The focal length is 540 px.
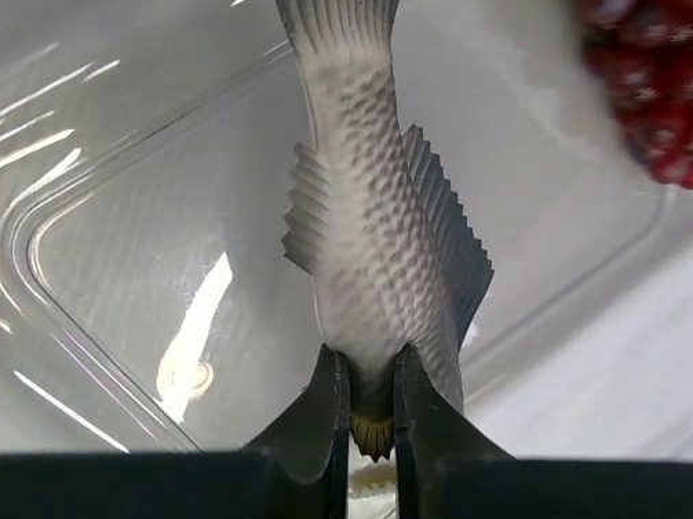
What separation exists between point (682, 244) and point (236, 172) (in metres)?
0.275

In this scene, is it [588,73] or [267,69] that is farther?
[588,73]

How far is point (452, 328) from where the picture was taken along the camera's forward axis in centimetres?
15.5

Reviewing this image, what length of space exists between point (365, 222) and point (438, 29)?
0.140 meters

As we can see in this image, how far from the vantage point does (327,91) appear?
0.403 feet

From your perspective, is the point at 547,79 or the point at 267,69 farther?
the point at 547,79

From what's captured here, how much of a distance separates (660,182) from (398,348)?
227 millimetres

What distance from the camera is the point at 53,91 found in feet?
0.630

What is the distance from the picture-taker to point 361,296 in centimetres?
12.8

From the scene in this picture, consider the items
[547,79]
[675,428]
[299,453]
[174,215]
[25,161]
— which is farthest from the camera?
[675,428]

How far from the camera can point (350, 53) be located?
122 millimetres

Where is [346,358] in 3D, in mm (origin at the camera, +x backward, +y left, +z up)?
(-129, 0, -24)

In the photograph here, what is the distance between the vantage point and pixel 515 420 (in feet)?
1.056

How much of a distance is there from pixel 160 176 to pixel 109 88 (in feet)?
0.113

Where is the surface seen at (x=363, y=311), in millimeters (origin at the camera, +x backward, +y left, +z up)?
(-128, -4, -13)

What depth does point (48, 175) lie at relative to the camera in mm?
200

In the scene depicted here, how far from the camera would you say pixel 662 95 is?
237 millimetres

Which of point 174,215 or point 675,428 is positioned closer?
point 174,215

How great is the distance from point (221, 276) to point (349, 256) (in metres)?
0.119

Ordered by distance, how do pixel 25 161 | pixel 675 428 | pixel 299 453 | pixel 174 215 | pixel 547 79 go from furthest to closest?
pixel 675 428, pixel 547 79, pixel 174 215, pixel 25 161, pixel 299 453

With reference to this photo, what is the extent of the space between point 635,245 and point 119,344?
28.2cm

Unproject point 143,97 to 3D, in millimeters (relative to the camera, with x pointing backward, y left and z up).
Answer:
(-202, 73, 58)

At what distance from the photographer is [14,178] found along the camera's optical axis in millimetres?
197
